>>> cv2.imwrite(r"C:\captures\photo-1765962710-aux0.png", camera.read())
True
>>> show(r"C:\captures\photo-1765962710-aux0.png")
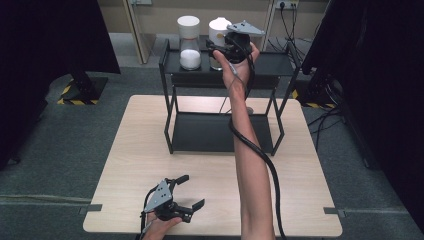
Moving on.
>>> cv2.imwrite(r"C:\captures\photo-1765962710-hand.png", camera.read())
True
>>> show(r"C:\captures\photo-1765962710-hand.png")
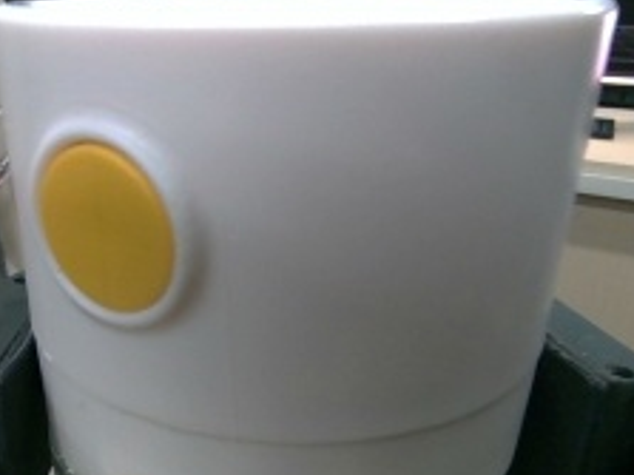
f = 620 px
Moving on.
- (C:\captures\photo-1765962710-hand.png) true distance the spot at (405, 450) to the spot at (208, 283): 3 centimetres
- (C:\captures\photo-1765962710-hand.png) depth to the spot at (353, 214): 5 centimetres
